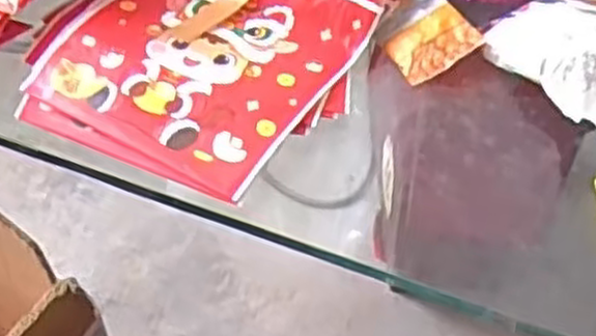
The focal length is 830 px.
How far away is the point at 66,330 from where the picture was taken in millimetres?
476

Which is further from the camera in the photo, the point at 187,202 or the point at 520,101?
the point at 520,101

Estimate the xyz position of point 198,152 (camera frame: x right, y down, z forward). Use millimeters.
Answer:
(-51, -8, 428)

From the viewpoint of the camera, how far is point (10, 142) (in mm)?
457

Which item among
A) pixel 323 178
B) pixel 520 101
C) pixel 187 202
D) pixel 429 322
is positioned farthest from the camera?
pixel 323 178

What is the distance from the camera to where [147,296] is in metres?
0.94

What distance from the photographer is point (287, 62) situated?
1.554ft

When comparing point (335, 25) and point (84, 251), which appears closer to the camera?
point (335, 25)

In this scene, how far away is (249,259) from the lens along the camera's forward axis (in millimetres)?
957

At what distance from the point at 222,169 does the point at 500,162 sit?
0.473 feet

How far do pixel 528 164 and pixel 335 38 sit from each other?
13.2 centimetres

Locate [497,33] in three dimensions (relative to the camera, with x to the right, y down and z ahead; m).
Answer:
(0.114, -0.077, 0.482)

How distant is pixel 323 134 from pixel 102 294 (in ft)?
1.04

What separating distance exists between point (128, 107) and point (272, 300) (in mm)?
523

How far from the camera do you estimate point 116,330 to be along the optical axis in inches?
36.03

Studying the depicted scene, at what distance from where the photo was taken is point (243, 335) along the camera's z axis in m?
0.91

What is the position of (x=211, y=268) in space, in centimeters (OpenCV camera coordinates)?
(-9.9, 11.4, 95.7)

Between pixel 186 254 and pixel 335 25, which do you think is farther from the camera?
pixel 186 254

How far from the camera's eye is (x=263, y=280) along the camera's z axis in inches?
37.25

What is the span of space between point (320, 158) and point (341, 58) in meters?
0.52

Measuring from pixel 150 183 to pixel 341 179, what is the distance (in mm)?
610

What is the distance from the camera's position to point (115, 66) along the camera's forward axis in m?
0.46

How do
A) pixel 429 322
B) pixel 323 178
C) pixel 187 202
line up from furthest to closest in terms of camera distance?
pixel 323 178
pixel 429 322
pixel 187 202
